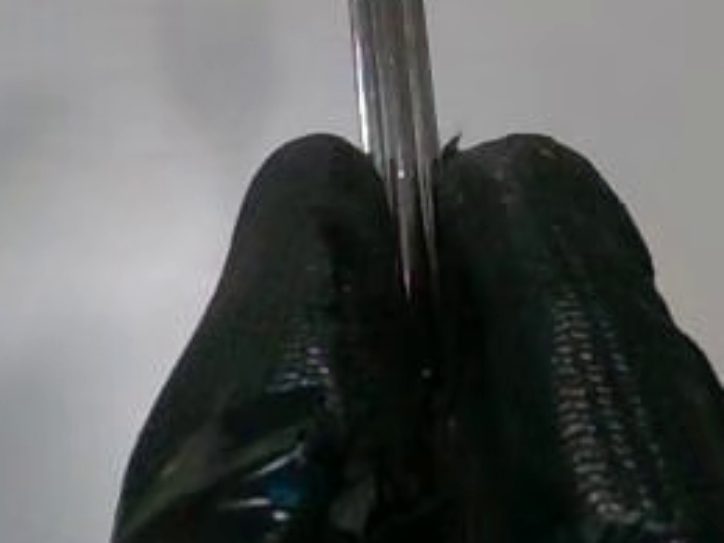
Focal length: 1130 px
- the spot at (x=605, y=48) further than 570 mm from cam
(Y/N)
- N
- the camera and the spot at (x=29, y=541) more than 300 mm apart? (Y/N)
- N
- Say the depth of the spot at (x=90, y=249). I need it in mm.
- 215 mm
- Work out whether the spot at (x=368, y=196) or the spot at (x=26, y=327) is the more distant one.
- the spot at (x=26, y=327)
- What's the camera depth reading for the spot at (x=678, y=179) in mm?
- 219 mm
- If I drew a straight line from the spot at (x=26, y=327) to the spot at (x=148, y=299), how long would it be in mm?
- 22 mm
- Is the spot at (x=148, y=299) more distant from the camera than 340 mm? (Y/N)
- N
- How long would a straight line from the spot at (x=29, y=541) to the spot at (x=678, y=179) be in mm?
- 132 mm
